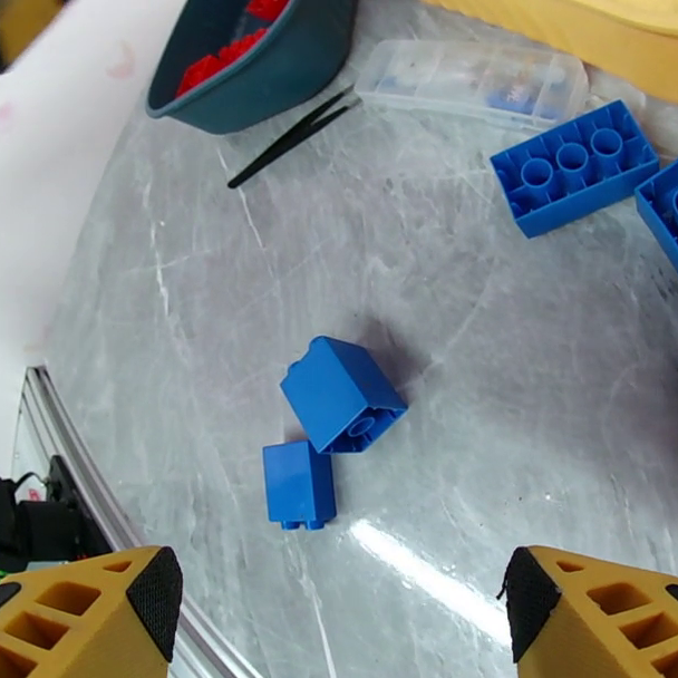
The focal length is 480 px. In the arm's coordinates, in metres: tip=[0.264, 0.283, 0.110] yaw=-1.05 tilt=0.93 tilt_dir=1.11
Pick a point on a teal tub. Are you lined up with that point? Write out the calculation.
Teal tub: pixel (260, 55)
Where the gripper would land if lowered straight down: (499, 517)
Offset right in the image: about -0.083 m
Offset up in the image: about 0.237 m
Image right, in the arm's axes = (cos(yaw), sin(yaw)) = (cos(-1.05), sin(-1.05)) = (0.498, -0.867)
Image up, in the arm's axes = (-sin(yaw), cos(yaw)) = (0.867, 0.498)
Move = offset right * image right + offset up * image up = -0.083 * (0.498, -0.867) + 0.237 * (0.867, 0.498) = (0.164, 0.190) m
Target = tip + move = (0.264, 0.283) + (0.164, 0.190) = (0.428, 0.473) m
Distance to move = sqrt(0.164^2 + 0.190^2) = 0.251 m
Lined up (within 0.02 m)? 0.251 >= 0.02, so no
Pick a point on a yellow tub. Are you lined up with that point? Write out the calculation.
Yellow tub: pixel (616, 35)
Where the gripper would land if lowered straight down: (499, 517)
Offset right in the image: about 0.088 m
Offset up in the image: about 0.163 m
Image right, in the arm's axes = (cos(yaw), sin(yaw)) = (cos(-1.05), sin(-1.05)) = (0.498, -0.867)
Image up, in the arm's axes = (-sin(yaw), cos(yaw)) = (0.867, 0.498)
Move = offset right * image right + offset up * image up = 0.088 * (0.498, -0.867) + 0.163 * (0.867, 0.498) = (0.185, 0.005) m
Target = tip + move = (0.264, 0.283) + (0.185, 0.005) = (0.449, 0.288) m
Distance to move = sqrt(0.185^2 + 0.005^2) = 0.185 m
Lined up (within 0.02 m)? 0.185 >= 0.02, so no
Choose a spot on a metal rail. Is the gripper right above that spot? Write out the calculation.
Metal rail: pixel (70, 458)
Where the gripper would land if lowered straight down: (499, 517)
Offset right in the image: about -0.426 m
Offset up in the image: about 0.014 m
Image right, in the arm's axes = (cos(yaw), sin(yaw)) = (cos(-1.05), sin(-1.05)) = (0.498, -0.867)
Image up, in the arm's axes = (-sin(yaw), cos(yaw)) = (0.867, 0.498)
Move = offset right * image right + offset up * image up = -0.426 * (0.498, -0.867) + 0.014 * (0.867, 0.498) = (-0.200, 0.376) m
Target = tip + move = (0.264, 0.283) + (-0.200, 0.376) = (0.064, 0.659) m
Distance to move = sqrt((-0.200)^2 + 0.376^2) = 0.426 m
Lined up (within 0.02 m)? 0.426 >= 0.02, so no
